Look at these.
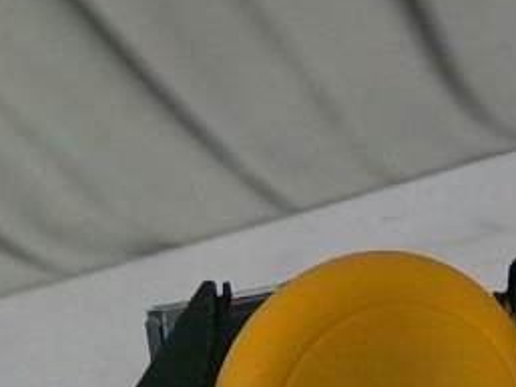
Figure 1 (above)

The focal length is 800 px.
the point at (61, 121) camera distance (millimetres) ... 536
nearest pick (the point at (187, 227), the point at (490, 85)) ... point at (490, 85)
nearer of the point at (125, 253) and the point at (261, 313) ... point at (261, 313)
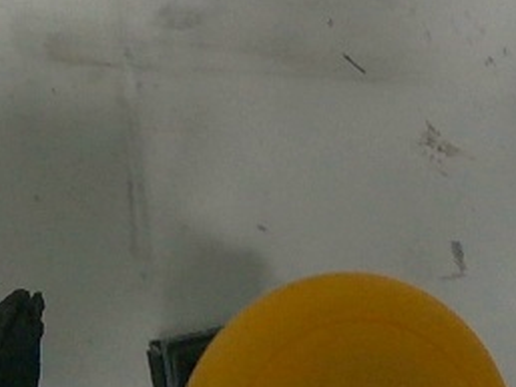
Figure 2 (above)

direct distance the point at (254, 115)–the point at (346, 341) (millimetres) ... 91
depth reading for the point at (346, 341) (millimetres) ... 91
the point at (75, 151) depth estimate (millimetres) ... 167
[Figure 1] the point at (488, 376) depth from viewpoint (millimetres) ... 83
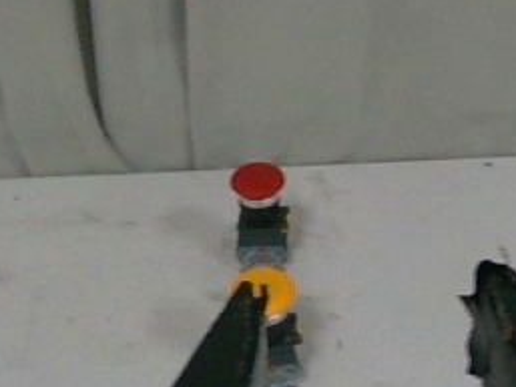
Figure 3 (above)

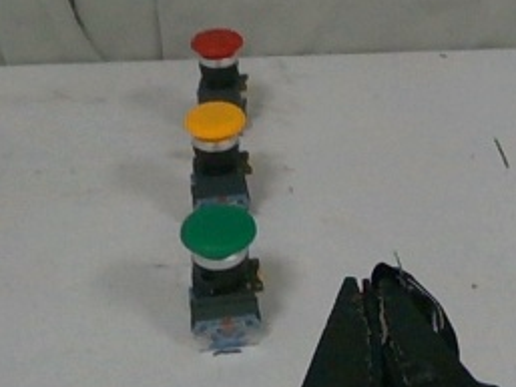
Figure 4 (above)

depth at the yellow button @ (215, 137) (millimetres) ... 483
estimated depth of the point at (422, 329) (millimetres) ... 88
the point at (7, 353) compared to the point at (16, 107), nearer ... point at (7, 353)
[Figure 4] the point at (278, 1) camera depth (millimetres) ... 677
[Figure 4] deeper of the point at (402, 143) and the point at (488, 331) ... point at (402, 143)
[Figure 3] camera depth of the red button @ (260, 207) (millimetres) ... 559
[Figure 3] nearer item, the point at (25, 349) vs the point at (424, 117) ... point at (25, 349)
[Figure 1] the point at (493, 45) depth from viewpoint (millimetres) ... 438
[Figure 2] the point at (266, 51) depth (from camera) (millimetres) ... 177
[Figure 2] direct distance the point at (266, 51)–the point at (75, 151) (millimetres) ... 47
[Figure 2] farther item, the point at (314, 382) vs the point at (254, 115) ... point at (254, 115)
